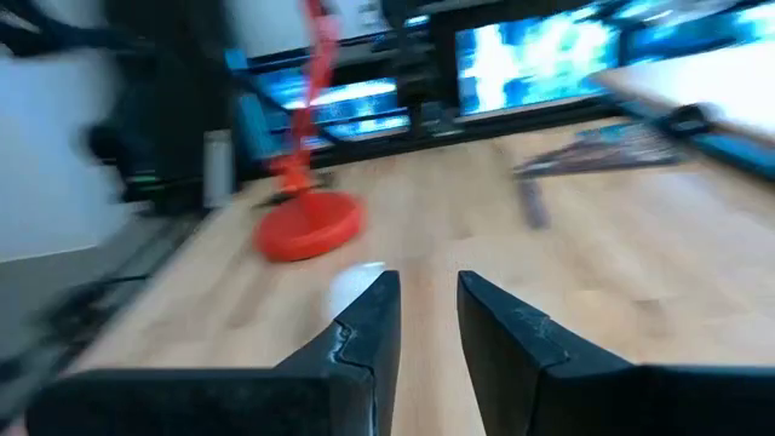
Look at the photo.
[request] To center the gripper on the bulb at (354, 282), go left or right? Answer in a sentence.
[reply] In this image, the bulb at (354, 282) sits on the gripper's left.
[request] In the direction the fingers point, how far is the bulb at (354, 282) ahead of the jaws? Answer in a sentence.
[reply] Moving straight along its axis, the tool tip reaches the level of the bulb at (354, 282) after 26.0cm.
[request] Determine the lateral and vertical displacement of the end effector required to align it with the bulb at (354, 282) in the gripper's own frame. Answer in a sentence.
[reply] To line the gripper up with the bulb at (354, 282) in its own frame, it should move 5.3cm left and 14.9cm down.
